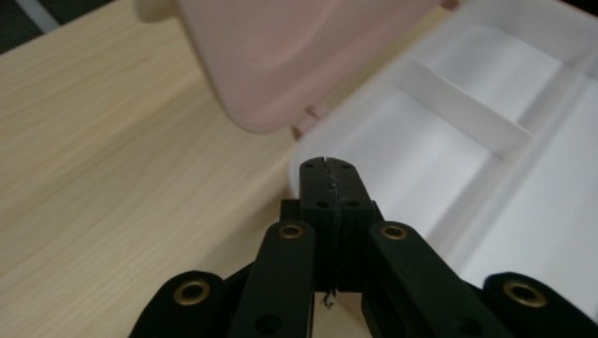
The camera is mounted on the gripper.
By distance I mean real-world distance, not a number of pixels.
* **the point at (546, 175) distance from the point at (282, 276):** 322 millimeters
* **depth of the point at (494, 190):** 268 millimeters
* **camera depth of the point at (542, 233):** 259 millimeters
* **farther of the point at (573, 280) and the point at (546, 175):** the point at (546, 175)
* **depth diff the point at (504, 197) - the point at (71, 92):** -49 millimeters
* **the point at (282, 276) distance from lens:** 59 millimeters
